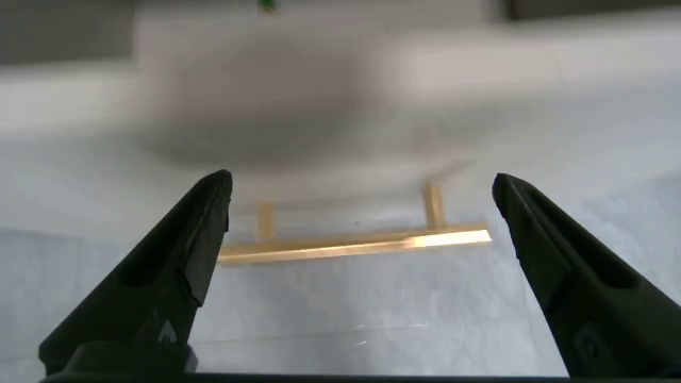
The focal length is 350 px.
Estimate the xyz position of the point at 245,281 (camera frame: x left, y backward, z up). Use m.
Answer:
(0.165, -0.632, -0.166)

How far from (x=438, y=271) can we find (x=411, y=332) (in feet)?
0.39

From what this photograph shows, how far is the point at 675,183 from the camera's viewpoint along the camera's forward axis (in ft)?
2.11

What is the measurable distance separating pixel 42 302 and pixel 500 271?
0.84 metres

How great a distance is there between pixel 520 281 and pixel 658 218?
285 millimetres

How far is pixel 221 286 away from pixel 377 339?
294mm

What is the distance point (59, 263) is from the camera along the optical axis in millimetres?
651

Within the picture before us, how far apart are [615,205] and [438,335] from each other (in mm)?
408

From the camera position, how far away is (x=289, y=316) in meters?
0.62

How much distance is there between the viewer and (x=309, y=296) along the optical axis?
625 millimetres

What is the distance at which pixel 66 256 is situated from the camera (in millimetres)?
653

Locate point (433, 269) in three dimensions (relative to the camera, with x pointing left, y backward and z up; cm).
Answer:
(-17.5, -62.7, -14.4)

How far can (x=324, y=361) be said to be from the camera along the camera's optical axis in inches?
24.13

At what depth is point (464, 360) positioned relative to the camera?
606mm

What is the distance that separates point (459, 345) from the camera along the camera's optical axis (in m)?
0.61

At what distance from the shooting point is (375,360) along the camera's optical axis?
61.1cm

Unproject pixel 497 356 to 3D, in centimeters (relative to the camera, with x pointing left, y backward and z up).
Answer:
(-28.3, -60.7, -29.3)

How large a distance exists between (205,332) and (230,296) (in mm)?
75
